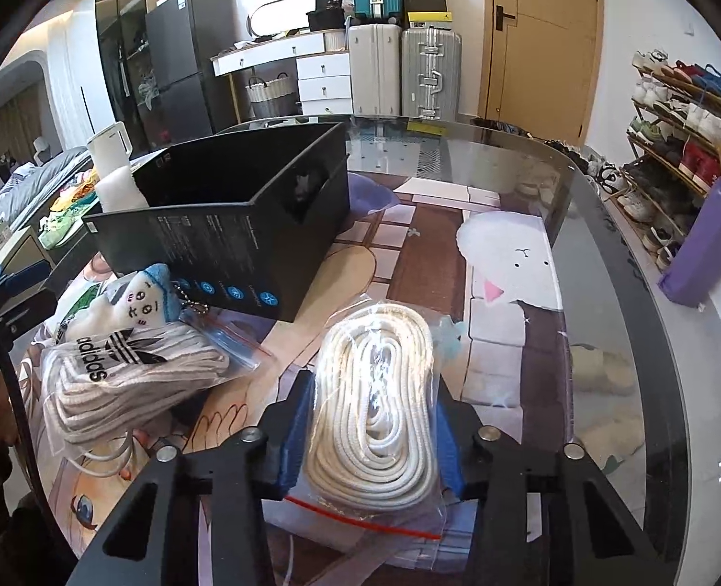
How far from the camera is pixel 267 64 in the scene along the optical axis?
169.0 cm

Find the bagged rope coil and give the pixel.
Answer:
(376,401)

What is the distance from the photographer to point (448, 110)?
4.823 ft

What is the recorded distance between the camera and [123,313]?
0.414ft

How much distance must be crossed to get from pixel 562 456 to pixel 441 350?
8.7cm

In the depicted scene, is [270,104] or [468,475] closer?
[468,475]

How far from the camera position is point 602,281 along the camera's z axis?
171mm

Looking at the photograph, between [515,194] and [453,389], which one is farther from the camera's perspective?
[515,194]

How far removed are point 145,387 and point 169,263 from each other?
0.278ft

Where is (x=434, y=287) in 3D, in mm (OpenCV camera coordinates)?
(44, -4, 171)

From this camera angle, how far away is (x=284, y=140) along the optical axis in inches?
7.57

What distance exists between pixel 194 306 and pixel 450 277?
0.537 feet

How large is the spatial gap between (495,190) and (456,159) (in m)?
0.097

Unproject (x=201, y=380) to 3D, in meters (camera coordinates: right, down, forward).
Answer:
(-0.071, 0.038, 0.113)

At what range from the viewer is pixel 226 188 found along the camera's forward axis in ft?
0.776

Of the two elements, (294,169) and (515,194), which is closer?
(294,169)

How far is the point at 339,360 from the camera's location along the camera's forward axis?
11.6cm

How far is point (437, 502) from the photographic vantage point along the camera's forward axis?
92 mm
